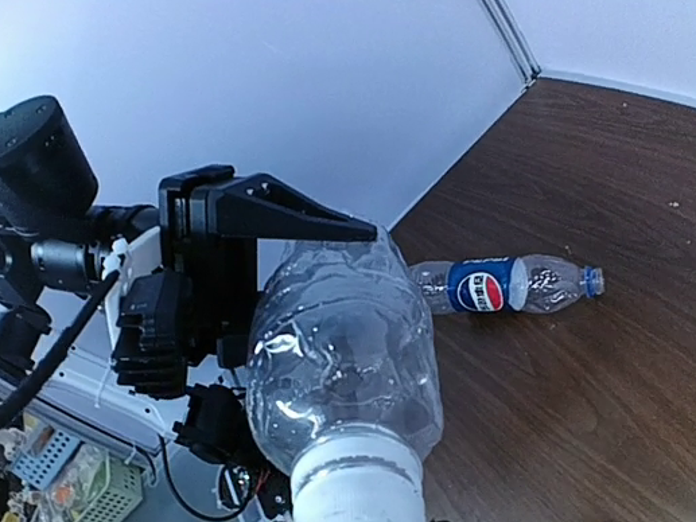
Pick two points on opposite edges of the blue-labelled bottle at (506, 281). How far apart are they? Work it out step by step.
Real size ≈ 5.5 cm
Edges: (506, 257), (507, 310)
Size in the image = sqrt((507 - 506)^2 + (310 - 257)^2) = 53 px
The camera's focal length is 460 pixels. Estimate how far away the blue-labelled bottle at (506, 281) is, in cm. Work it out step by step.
Distance = focal length * real size / size in the image = 460 * 5.5 / 53 = 47.7 cm
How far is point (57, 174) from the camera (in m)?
0.189
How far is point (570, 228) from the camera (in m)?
0.498
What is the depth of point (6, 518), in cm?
137.1
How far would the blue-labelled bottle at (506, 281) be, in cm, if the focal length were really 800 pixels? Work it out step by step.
Distance = focal length * real size / size in the image = 800 * 5.5 / 53 = 83.0 cm
